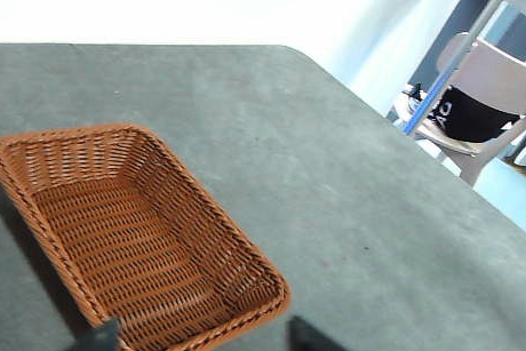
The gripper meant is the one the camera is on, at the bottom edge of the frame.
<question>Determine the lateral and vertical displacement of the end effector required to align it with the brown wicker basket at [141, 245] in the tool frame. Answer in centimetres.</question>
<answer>left 6.8 cm; down 14.0 cm</answer>
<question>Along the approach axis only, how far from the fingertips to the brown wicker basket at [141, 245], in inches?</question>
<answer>15.9 in</answer>
